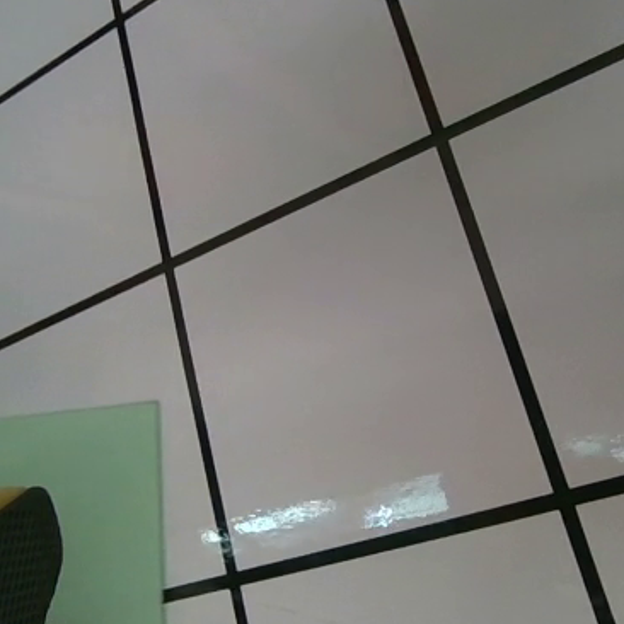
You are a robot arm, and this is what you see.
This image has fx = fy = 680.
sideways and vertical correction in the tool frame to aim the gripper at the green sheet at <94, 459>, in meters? 0.093 m left / 0.085 m down
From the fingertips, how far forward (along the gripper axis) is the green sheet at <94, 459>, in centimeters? 10.5 cm
